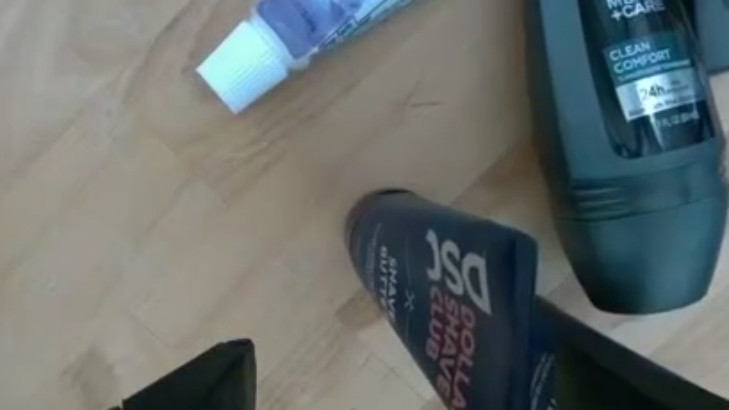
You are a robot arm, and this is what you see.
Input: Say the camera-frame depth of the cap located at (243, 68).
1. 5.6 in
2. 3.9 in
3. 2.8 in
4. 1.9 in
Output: 1
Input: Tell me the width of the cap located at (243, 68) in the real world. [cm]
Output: 1.9 cm
